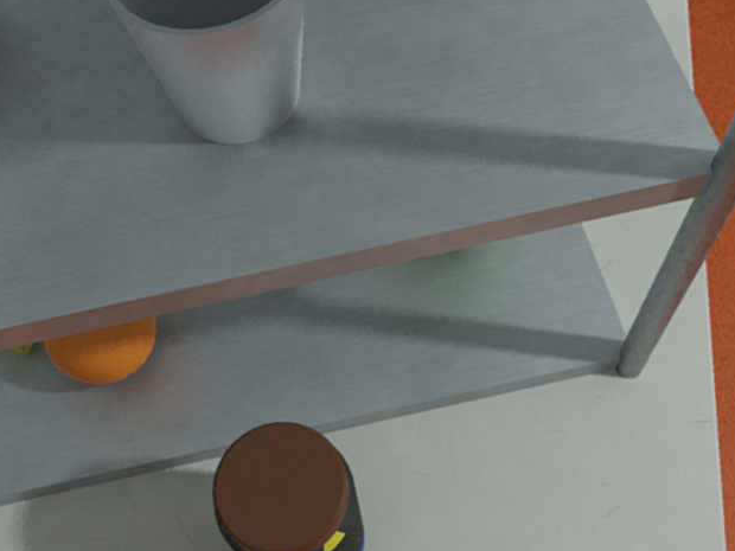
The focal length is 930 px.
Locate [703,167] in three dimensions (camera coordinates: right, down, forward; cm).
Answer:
(14.1, -4.5, 39.4)

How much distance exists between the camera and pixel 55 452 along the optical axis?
0.552 m

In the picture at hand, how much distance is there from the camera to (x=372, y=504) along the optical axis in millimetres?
548

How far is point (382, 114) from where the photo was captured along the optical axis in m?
0.416

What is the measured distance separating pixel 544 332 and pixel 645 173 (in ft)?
0.649

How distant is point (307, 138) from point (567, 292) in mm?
244

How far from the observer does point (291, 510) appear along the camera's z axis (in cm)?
42.9

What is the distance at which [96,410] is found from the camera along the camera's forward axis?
1.850 ft

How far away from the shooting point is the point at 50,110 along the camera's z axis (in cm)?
42.6

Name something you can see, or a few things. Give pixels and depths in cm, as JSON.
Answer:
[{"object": "jar", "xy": [287, 498], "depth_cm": 43.2}]

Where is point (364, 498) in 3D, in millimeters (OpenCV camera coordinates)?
(-2, 132, 550)

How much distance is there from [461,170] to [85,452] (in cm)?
30.1

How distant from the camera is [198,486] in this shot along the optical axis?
1.828 ft

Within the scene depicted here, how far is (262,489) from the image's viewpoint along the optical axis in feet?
1.424

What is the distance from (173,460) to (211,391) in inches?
1.85
